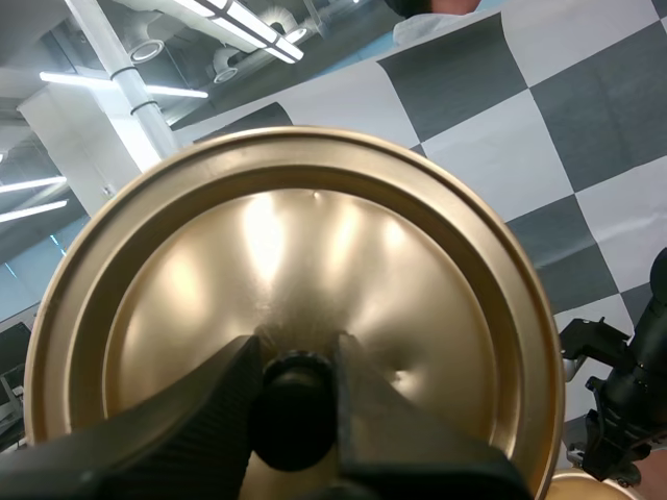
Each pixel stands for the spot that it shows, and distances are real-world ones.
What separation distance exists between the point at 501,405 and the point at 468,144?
1.647 ft

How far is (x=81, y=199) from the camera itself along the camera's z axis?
465.8 cm

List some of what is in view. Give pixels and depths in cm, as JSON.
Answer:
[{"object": "gold lid", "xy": [312, 272], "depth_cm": 14.3}]

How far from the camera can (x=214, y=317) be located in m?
0.143

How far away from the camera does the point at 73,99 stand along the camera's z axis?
4328 mm

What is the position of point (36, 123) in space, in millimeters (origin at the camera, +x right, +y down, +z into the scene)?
(-3357, -1391, 4431)

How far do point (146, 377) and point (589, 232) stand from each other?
599 mm

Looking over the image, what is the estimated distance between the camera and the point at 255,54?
4.518m

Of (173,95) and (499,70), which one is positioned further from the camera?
(173,95)

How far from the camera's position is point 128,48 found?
3.370 meters

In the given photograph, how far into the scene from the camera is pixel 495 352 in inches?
5.59

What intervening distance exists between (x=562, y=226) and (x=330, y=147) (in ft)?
1.752

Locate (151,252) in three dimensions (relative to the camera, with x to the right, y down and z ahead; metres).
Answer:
(-0.068, 0.001, 0.145)

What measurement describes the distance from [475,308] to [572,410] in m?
0.599

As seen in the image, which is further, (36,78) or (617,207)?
(36,78)

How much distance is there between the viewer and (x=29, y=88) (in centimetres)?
398.2

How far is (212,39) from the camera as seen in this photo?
443.9cm
